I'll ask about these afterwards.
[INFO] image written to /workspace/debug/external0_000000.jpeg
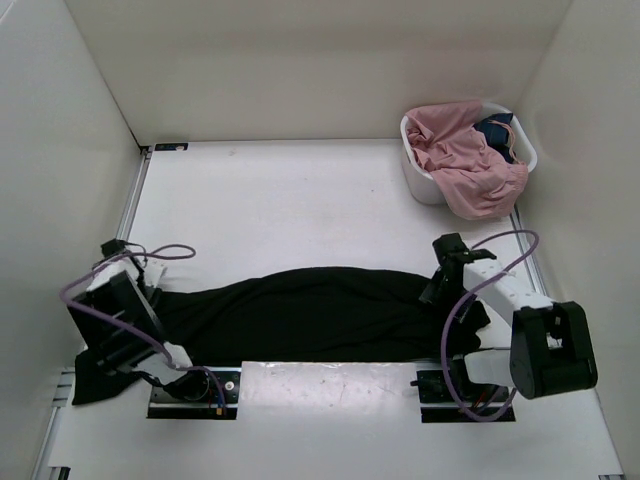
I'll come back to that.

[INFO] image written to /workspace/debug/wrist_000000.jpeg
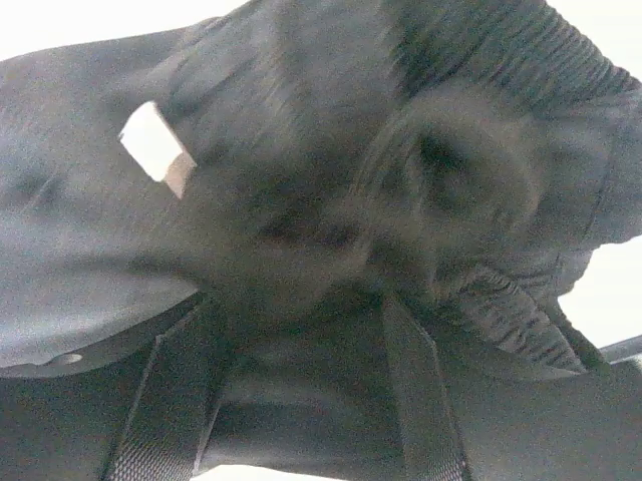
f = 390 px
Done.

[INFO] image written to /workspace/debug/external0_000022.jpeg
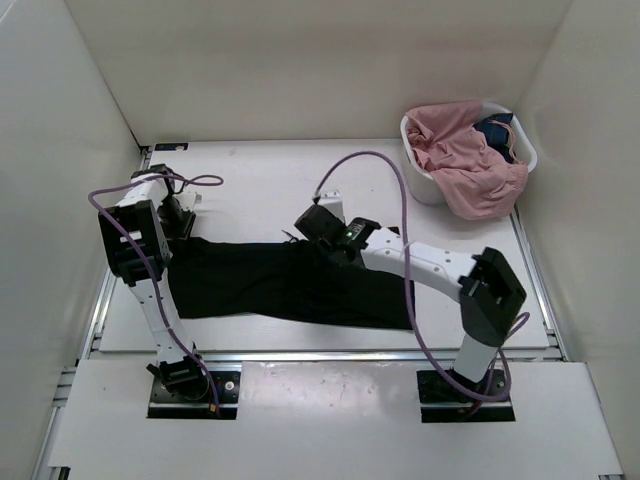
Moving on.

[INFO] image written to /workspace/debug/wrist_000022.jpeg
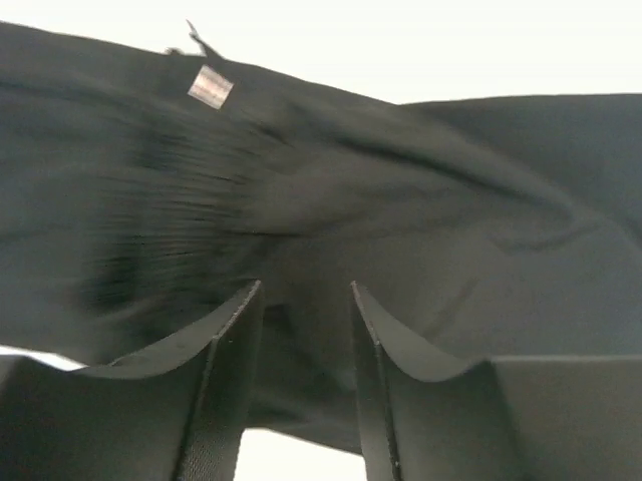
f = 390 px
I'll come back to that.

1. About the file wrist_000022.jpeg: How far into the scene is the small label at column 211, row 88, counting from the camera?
Roughly 0.215 metres from the viewpoint.
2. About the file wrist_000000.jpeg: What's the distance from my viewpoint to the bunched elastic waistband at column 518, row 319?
Close to 0.122 metres.
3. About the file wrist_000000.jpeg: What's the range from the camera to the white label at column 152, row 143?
It's 0.109 metres away.
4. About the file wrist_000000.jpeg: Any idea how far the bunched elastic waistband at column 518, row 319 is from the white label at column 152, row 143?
Straight line: 0.121 metres.
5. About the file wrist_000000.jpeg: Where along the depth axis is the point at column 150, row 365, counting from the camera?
Close to 0.082 metres.
